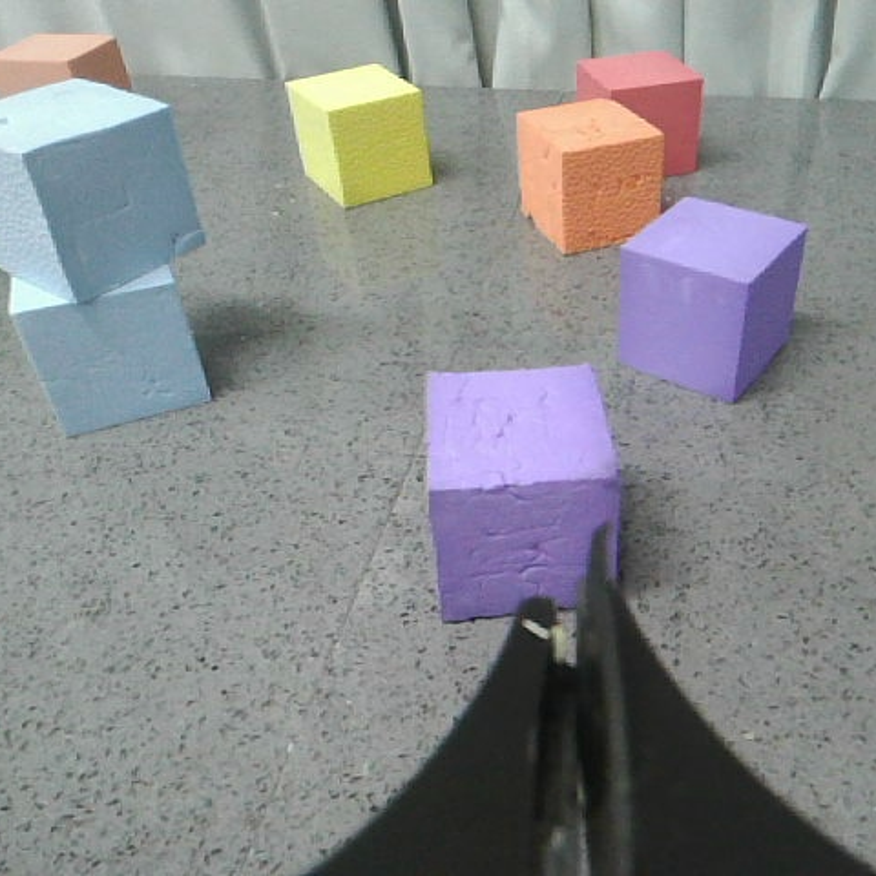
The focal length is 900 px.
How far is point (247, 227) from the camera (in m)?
0.529
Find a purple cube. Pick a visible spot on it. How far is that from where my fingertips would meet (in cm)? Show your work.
Where the fingertips would meet: at (579, 663), depth ≈ 11.7 cm
Purple cube: at (710, 274), depth ≈ 35.9 cm
Ahead = object depth - fingertip depth = 35.9 - 11.7 = 24.2 cm
Right of the fingertips ≈ 5.9 cm
Down from the fingertips ≈ -8.9 cm
Straight-line distance = sqrt(ahead^2 + right^2 + down^2) = sqrt(24.2^2 + 5.9^2 + (-8.9)^2) = 26.5 cm
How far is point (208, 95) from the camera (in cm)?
71.0
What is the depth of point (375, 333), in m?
0.439
